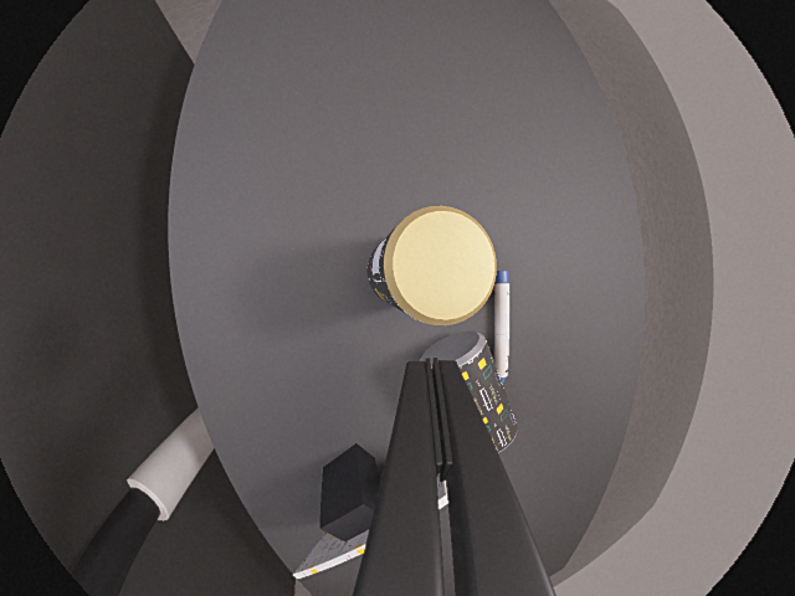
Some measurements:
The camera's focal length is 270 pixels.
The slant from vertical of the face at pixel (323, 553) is 27°.
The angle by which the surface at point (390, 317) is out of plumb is 90°.
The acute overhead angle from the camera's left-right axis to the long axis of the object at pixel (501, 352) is 87°.
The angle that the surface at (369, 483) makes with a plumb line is 0°.
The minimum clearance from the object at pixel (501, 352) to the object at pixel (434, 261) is 66mm.
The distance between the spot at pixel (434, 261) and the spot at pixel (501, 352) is 179mm.
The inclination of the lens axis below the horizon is 78°.
